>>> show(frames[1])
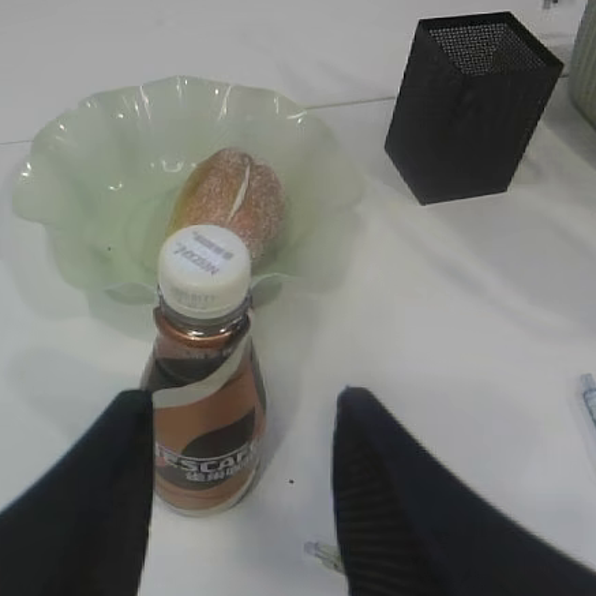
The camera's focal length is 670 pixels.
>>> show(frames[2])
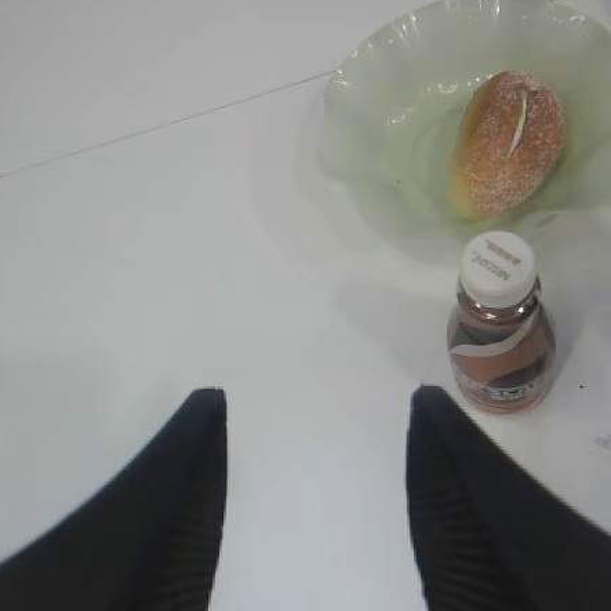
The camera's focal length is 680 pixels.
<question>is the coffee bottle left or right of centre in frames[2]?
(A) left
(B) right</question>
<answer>B</answer>
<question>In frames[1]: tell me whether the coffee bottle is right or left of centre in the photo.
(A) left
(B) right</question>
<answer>A</answer>
